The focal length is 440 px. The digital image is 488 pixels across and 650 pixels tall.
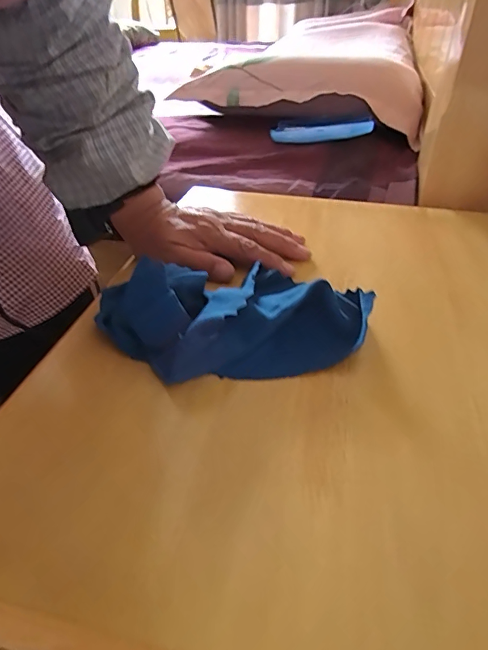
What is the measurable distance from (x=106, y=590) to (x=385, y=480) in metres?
0.145

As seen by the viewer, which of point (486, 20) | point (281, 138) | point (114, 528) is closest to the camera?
point (114, 528)

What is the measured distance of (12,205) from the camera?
0.447 metres

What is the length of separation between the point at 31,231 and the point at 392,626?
459 millimetres

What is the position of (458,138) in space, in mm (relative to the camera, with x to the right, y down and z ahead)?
(245, -214, 502)

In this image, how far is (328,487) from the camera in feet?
0.750

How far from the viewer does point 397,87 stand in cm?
71.9

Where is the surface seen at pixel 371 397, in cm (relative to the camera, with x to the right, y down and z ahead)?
(8.0, 4.5, 27.7)

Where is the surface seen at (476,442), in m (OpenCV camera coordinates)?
(0.134, 0.068, 0.256)

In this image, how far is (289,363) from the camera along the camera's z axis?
29.3cm

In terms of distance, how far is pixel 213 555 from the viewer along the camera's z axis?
0.663ft

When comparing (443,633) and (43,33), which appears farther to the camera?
(43,33)

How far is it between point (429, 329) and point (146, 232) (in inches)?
9.72

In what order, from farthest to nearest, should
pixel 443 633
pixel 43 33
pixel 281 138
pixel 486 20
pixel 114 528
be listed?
pixel 281 138 > pixel 486 20 > pixel 43 33 > pixel 114 528 > pixel 443 633

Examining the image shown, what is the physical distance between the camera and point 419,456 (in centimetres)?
24.8

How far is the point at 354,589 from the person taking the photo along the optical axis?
0.195 meters

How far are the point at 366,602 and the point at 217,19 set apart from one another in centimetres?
276.7

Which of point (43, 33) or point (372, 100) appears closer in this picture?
point (43, 33)

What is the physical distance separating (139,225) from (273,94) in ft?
1.567

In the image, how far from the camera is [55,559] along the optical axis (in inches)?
7.77

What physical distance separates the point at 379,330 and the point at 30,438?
0.801ft

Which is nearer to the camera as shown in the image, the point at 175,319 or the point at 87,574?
the point at 87,574

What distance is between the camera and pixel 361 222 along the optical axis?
473 millimetres
